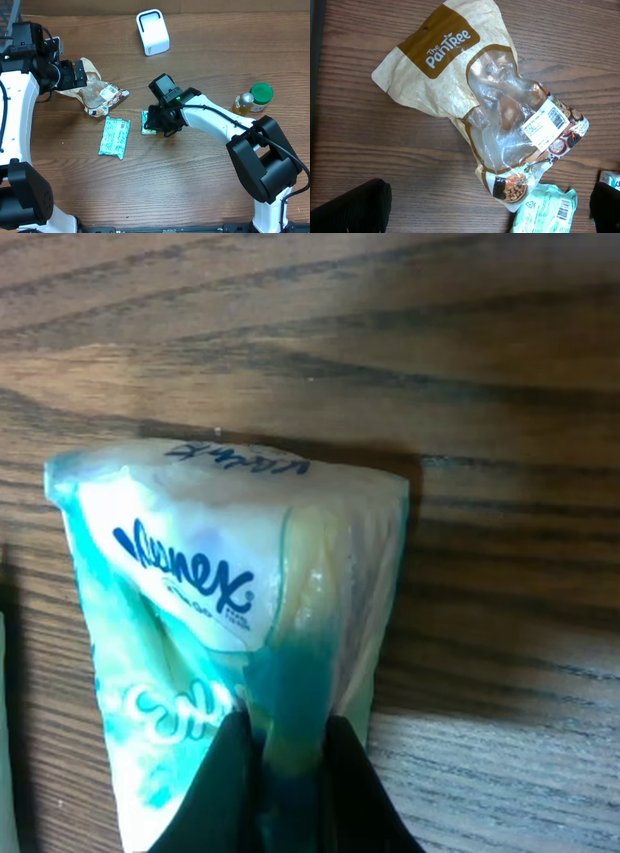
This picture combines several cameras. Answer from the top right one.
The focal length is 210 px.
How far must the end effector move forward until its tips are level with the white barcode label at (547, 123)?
135 mm
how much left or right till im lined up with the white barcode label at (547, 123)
Right 65 mm
